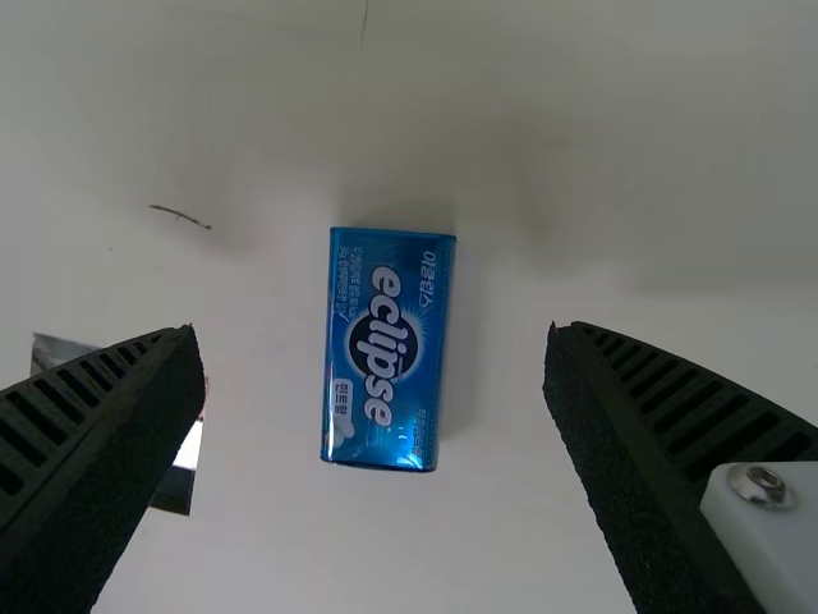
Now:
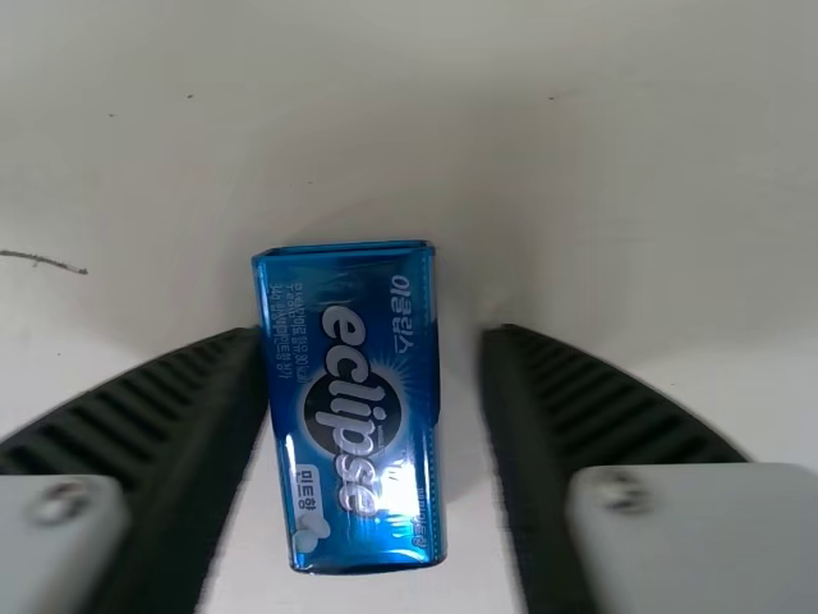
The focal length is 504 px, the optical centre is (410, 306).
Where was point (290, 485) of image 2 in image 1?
[330, 393]
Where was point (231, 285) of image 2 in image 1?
[310, 249]
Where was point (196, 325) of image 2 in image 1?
[280, 275]
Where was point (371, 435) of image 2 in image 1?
[394, 364]
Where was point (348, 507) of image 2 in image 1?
[369, 416]
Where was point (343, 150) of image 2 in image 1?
[401, 162]
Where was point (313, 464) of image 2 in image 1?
[350, 380]
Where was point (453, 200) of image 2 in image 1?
[474, 205]
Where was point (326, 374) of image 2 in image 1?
[369, 314]
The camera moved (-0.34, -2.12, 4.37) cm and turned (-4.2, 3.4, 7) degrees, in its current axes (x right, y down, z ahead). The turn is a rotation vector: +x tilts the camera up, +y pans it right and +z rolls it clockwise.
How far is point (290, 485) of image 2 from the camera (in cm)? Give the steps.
In image 1: (330, 393)
Lens distortion: small
Corrected for the turn = (330, 393) rotated by (4.2, -3.4, -7) degrees = (309, 367)
Disparity in y = 367 − 485 = -118 px
Pixels from centre = 367 − 306 = 61 px
Depth = (focal length × move down − pixels from centre × move ahead) ÷ disparity = (504 × (-2.12) − 61 × 4.37) ÷ (-118) = (-1068.48 − 266.57) ÷ (-118) = -1335.05 ÷ (-118) = 11.3 cm
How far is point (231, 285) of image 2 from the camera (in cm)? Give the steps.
In image 1: (310, 249)
Lens distortion: small
Corrected for the turn = (310, 249) rotated by (4.2, -3.4, -7) degrees = (269, 225)
Disparity in y = 225 − 285 = -60 px
Pixels from centre = 225 − 306 = -81 px
Depth = (focal length × move down − pixels from centre × move ahead) ÷ disparity = (504 × (-2.12) − (-81) × 4.37) ÷ (-60) = (-1068.48 − (-353.97)) ÷ (-60) = -714.51 ÷ (-60) = 11.9 cm
